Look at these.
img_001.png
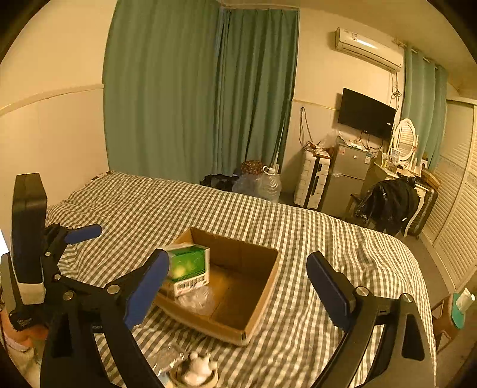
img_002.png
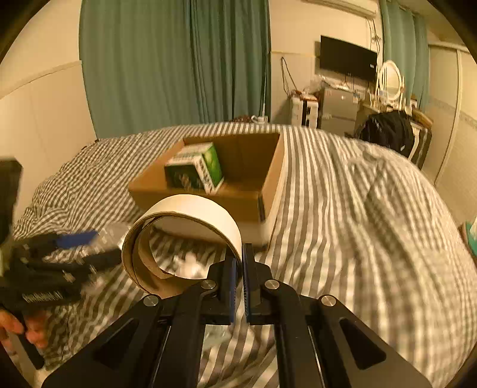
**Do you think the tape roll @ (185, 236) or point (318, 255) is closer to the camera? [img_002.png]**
point (318, 255)

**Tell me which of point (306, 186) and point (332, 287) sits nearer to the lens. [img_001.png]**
point (332, 287)

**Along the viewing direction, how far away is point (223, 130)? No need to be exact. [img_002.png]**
approx. 603 millimetres

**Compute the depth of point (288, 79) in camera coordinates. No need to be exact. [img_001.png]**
approx. 1770 millimetres

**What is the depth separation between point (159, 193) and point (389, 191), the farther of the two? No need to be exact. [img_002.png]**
approx. 47 millimetres

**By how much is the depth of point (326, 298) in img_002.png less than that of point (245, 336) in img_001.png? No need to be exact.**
153 millimetres

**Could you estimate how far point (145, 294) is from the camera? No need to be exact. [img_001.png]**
approx. 73 millimetres

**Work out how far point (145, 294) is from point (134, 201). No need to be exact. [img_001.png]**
approx. 679 millimetres

